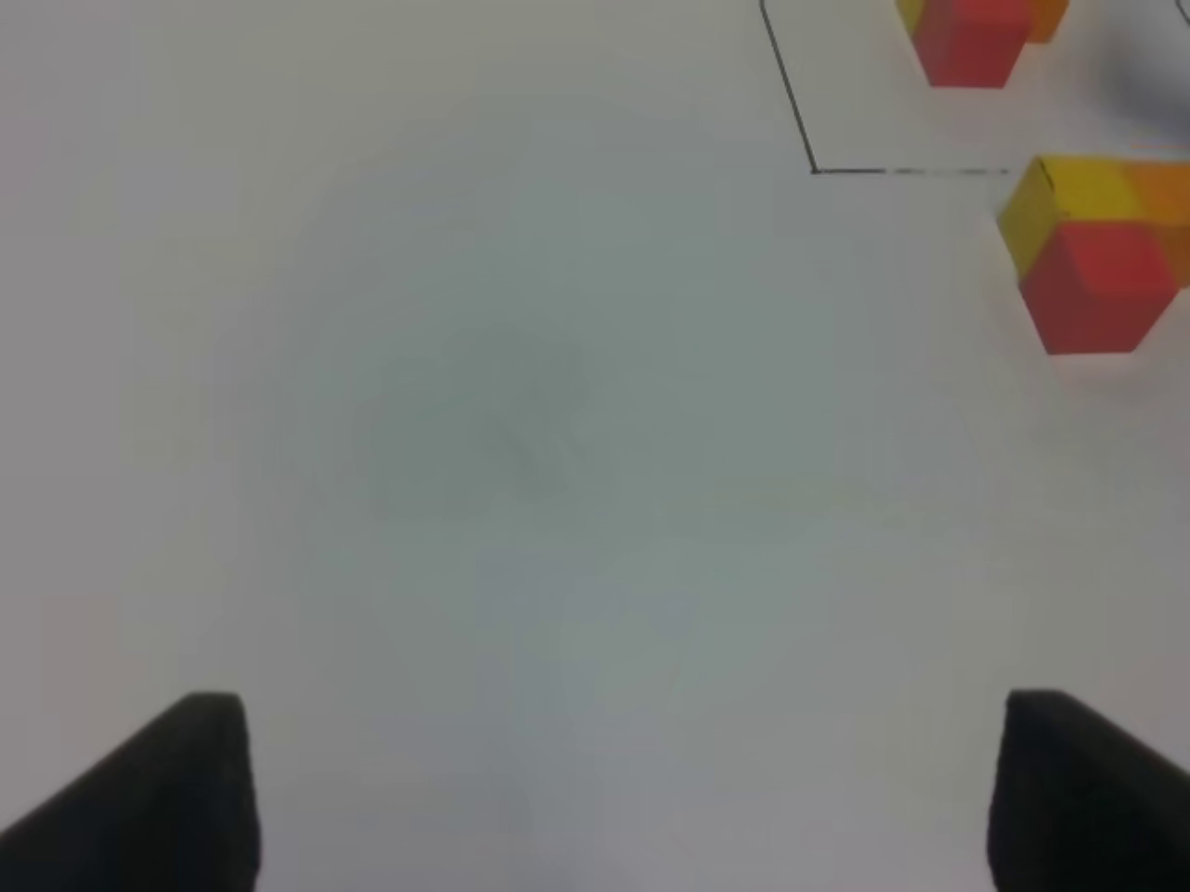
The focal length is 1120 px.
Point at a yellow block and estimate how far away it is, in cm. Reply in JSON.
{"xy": [1064, 186], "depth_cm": 47.5}
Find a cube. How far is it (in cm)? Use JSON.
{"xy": [1101, 287], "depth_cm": 44.7}
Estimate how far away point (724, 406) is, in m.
0.441
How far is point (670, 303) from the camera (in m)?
0.468
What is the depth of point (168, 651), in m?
0.361
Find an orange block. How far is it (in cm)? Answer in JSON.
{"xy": [1159, 184], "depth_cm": 47.7}
